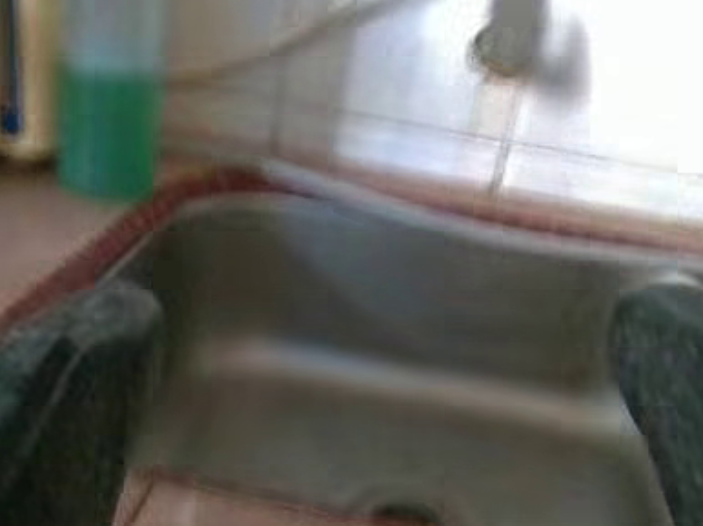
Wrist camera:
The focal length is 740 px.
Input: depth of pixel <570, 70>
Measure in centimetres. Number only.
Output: 57
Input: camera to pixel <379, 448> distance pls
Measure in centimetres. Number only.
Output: 53
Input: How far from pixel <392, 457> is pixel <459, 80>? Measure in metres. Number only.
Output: 0.30
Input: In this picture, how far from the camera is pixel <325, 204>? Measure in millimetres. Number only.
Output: 543
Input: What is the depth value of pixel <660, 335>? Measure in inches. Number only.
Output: 4
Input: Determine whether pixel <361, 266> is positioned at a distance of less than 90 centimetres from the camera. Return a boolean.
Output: true
